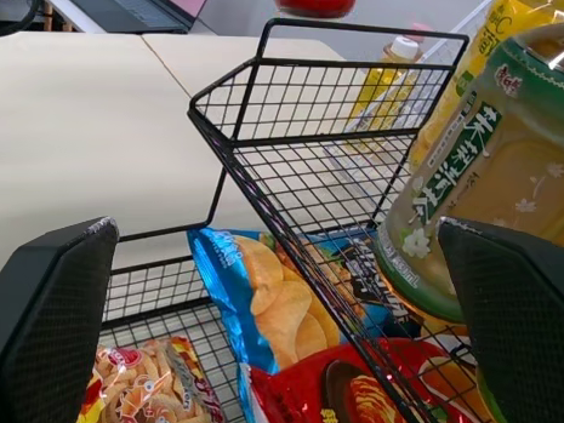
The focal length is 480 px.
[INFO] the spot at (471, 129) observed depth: 7.1 inches
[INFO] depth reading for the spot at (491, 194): 6.8 inches
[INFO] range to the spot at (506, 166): 6.6 inches
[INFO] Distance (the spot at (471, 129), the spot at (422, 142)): 4.6 inches
